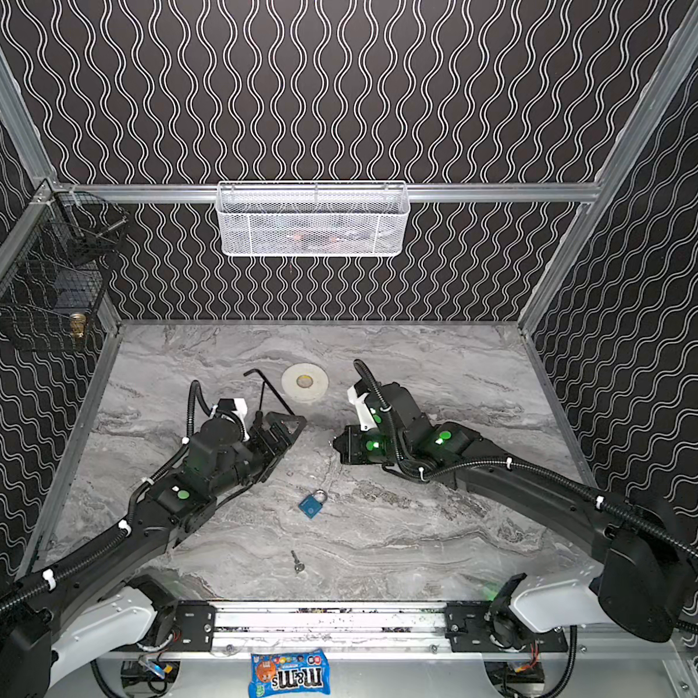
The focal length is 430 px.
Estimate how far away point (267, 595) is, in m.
0.794
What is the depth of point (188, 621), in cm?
75.9
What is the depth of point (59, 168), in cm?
92.1
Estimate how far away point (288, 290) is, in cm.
118.5
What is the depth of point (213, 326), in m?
1.210
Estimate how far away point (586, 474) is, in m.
0.996
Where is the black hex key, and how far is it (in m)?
(255, 370), 1.116 m
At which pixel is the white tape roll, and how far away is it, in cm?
(305, 383), 109.1 cm
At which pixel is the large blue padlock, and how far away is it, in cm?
(313, 504), 88.3 cm
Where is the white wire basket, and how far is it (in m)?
(334, 220), 0.617 m
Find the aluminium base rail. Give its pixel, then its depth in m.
(241, 628), 0.769 m
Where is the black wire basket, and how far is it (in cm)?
(50, 296), 95.2 cm
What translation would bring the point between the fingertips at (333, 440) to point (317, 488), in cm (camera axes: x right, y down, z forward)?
-2.6, 11.8, 9.7
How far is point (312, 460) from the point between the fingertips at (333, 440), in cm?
16.0
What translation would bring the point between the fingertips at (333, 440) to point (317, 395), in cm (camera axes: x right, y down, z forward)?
-1.9, -6.9, 23.4
